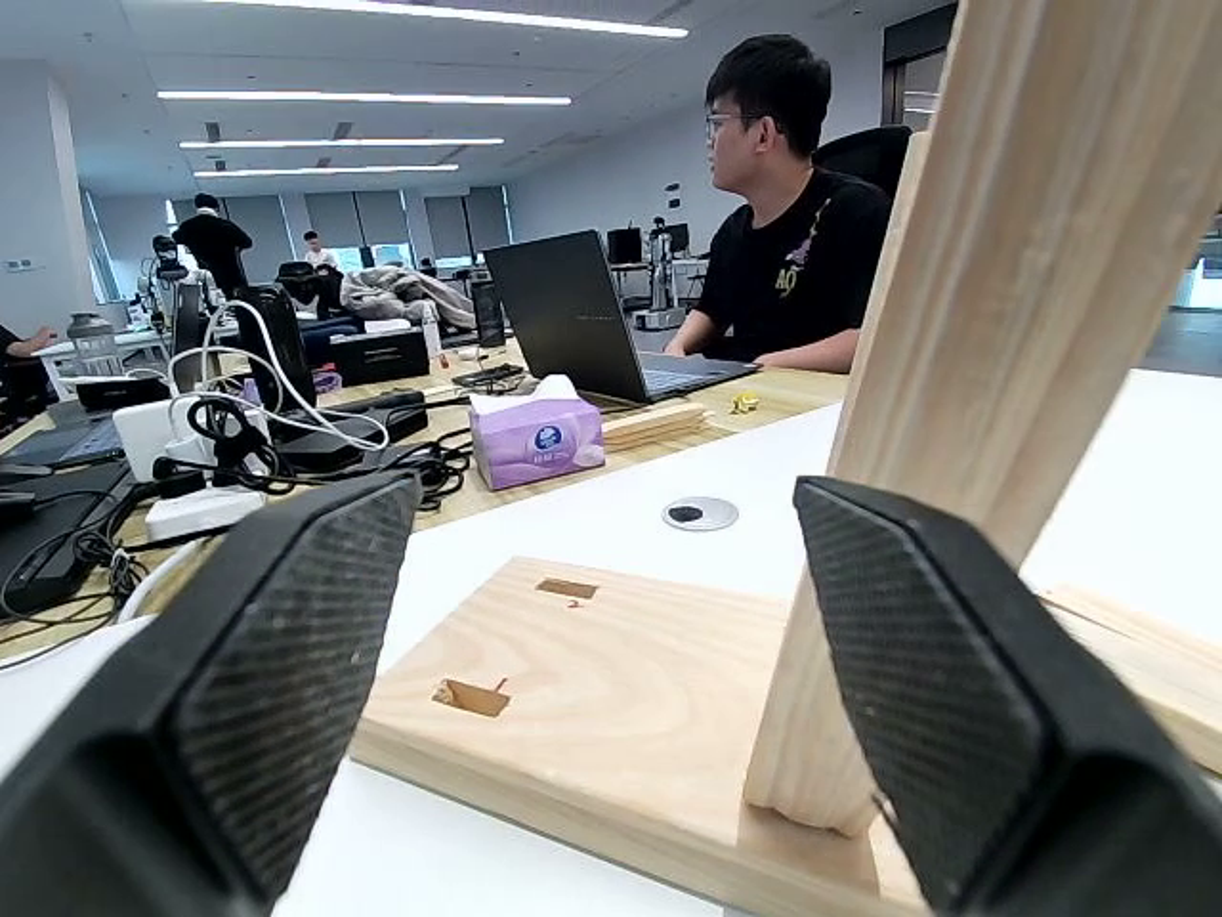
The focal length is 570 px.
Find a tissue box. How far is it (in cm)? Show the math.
Position in the image: (537, 438)
Opposite edges: (474, 446), (600, 415)
Apparent span = √((600 - 474)² + (446 - 415)²) = 130 px
True span ≈ 12.9 cm
Distance = focal length · true span / apparent span = 570 · 12.9 / 130 = 56.6 cm
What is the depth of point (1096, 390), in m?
0.10
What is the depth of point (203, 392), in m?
0.58
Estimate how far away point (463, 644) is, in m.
0.27
